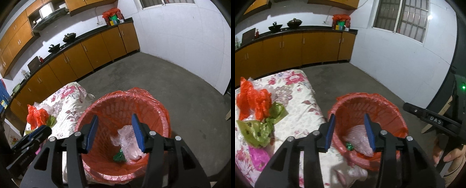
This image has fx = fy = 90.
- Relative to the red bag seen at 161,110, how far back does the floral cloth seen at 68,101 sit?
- It's 19 centimeters deeper.
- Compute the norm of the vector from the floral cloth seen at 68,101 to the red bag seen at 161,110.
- It's about 41 centimeters.
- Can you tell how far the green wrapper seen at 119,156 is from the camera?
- The green wrapper seen at 119,156 sits about 35 centimeters away.
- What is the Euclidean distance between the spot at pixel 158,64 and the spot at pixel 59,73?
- Estimated: 186 centimeters.
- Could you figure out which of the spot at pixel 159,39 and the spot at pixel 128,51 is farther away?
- The farther one is the spot at pixel 128,51.
